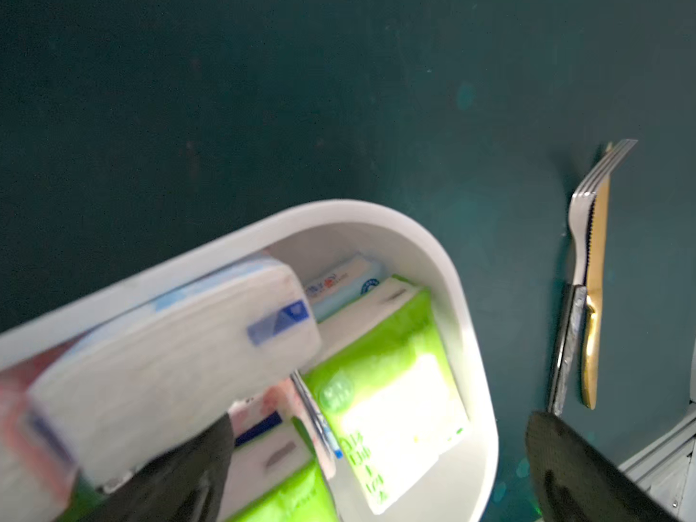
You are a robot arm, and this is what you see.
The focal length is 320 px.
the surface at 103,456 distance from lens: 7 centimetres.
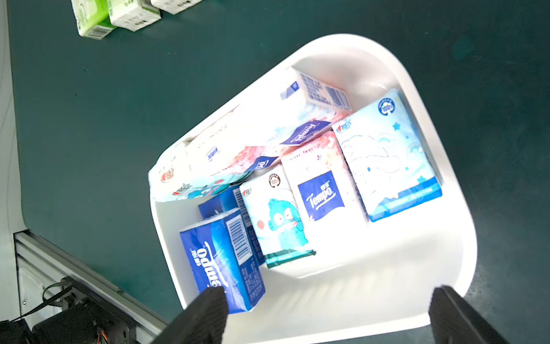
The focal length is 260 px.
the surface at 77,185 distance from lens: 48 centimetres.
